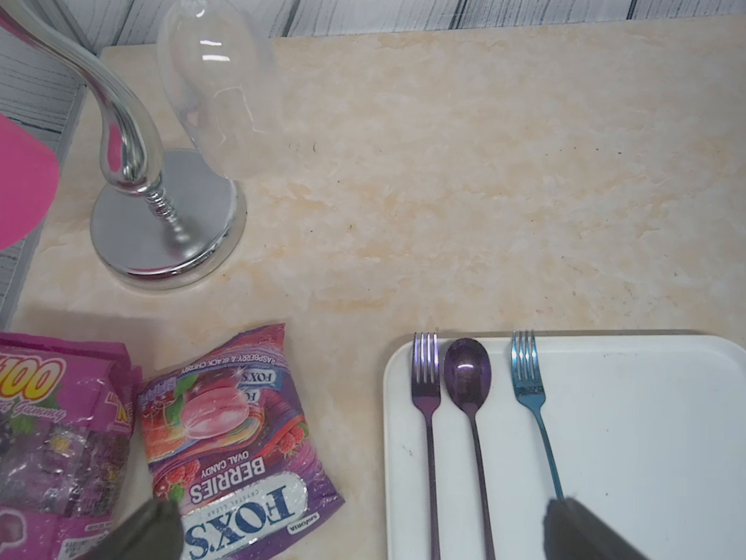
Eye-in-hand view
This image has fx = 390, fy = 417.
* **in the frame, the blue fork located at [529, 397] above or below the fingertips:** Above
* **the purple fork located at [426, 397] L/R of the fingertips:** Right
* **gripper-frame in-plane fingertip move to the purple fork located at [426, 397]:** Right by 6.3 cm and down by 12.3 cm
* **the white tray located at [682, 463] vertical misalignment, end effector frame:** Down by 15.2 cm
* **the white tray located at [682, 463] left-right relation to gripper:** Right
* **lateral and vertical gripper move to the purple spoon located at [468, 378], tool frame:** Right by 9.5 cm and down by 10.8 cm
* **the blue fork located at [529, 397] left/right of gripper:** Right
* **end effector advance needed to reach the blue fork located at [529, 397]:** 17.4 cm
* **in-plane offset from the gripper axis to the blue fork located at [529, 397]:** Right by 14.3 cm and down by 12.2 cm
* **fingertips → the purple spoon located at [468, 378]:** 22.9 cm
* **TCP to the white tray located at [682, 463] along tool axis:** 14.1 cm
